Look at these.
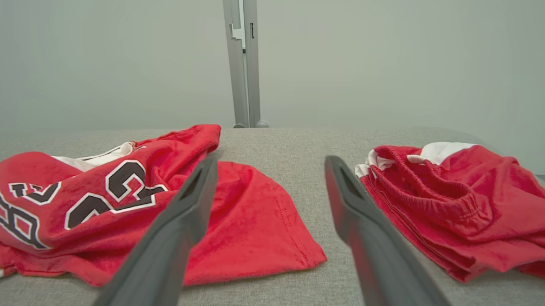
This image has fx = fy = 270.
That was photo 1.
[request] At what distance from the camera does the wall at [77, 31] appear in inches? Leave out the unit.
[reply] 24.8
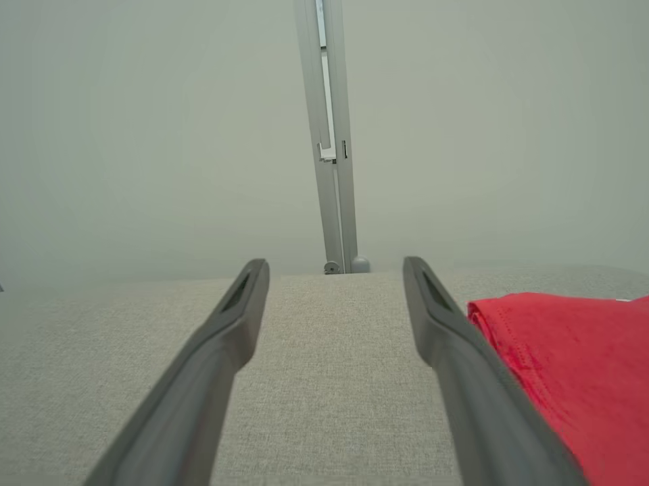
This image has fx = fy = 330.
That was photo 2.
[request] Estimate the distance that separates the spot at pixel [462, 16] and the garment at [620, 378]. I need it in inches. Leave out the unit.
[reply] 23.0
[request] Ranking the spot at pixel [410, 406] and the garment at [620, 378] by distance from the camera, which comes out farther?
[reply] spot at pixel [410, 406]
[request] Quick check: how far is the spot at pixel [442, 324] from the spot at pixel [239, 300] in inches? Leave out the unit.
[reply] 2.1
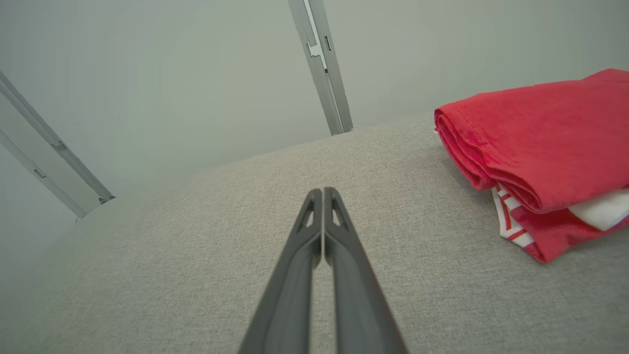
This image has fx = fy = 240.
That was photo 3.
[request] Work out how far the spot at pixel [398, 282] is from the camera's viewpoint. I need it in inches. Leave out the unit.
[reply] 7.2
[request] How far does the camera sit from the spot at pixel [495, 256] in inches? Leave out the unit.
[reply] 6.9
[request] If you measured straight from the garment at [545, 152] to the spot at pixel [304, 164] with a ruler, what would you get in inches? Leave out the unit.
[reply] 10.7
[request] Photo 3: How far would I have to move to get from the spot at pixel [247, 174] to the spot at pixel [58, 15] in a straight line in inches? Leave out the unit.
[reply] 30.4
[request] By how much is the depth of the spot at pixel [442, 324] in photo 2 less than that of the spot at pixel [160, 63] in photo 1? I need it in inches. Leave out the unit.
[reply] 23.3
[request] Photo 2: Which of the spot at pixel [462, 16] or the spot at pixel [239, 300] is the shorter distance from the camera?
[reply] spot at pixel [239, 300]
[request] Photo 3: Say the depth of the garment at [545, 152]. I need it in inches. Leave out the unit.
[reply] 7.0
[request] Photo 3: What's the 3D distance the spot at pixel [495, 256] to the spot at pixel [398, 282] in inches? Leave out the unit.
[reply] 2.9
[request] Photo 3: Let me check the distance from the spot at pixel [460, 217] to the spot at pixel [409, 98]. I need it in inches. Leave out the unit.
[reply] 21.4
